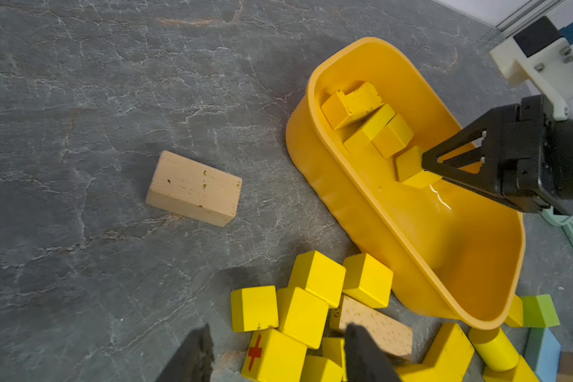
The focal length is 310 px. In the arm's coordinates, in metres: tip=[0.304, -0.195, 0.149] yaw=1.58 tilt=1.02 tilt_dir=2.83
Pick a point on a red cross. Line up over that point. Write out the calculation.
Red cross: at (255, 352)
Where the gripper would land: (178, 342)
Offset right in the picture ≈ 0.048 m
Offset up in the picture ≈ -0.006 m
Picture right, in the arm's axes = (cos(yaw), sin(yaw)) = (cos(1.58), sin(1.58)) = (-0.009, 1.000)
Picture up, in the arm's axes = (-sin(yaw), cos(yaw)) = (-1.000, -0.009)
Move = offset right * picture right + offset up * picture up = 0.048 * (-0.009, 1.000) + (-0.006) * (-1.000, -0.009) = (0.006, 0.048) m
Target = tip + move = (0.304, -0.195) + (0.006, 0.048) = (0.310, -0.147) m
Length of the move = sqrt(0.006^2 + 0.048^2) = 0.048 m
Lined up already (within 0.02 m)? 0.048 >= 0.02, so no
